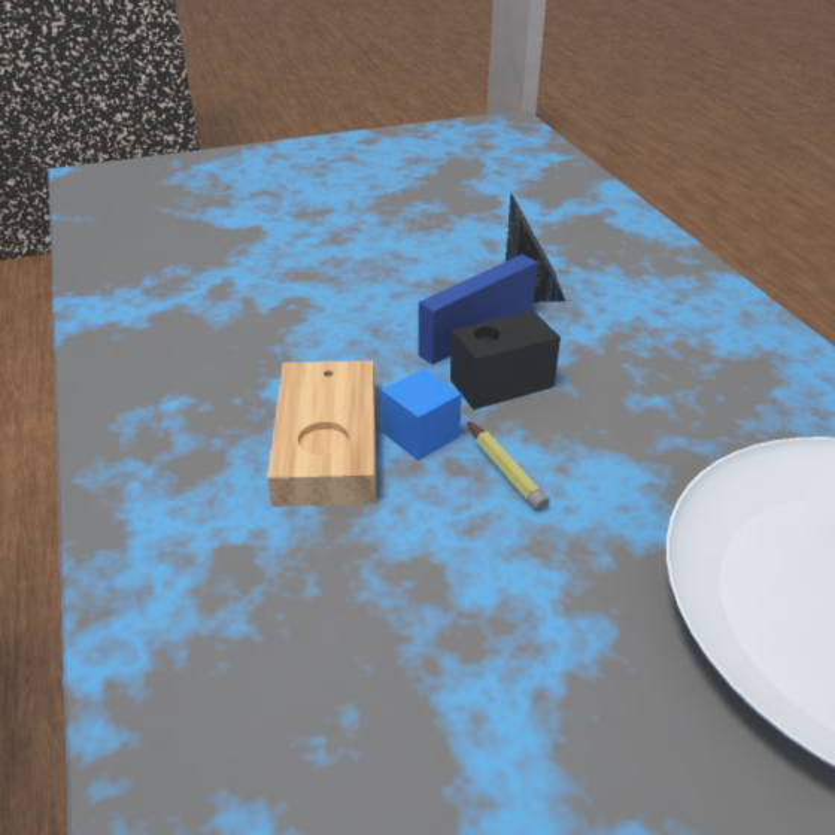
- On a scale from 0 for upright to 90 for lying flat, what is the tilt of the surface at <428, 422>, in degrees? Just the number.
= 1
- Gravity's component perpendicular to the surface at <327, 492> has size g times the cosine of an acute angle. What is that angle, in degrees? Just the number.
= 90
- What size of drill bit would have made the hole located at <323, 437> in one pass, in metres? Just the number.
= 0.029
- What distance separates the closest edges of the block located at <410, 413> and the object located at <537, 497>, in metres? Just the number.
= 0.006
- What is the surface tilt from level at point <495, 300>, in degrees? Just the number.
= 90
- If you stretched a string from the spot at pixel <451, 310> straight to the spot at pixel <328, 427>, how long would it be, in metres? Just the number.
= 0.125
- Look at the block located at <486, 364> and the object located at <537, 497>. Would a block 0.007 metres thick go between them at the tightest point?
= yep
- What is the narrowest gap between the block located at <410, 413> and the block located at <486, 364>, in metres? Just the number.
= 0.025
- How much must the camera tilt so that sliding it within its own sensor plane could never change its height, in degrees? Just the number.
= 51
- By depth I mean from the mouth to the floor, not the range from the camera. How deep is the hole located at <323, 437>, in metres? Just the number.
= 0.006
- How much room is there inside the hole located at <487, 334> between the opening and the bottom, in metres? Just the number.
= 0.008
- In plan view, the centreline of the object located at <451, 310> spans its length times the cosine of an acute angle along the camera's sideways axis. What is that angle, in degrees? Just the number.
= 41
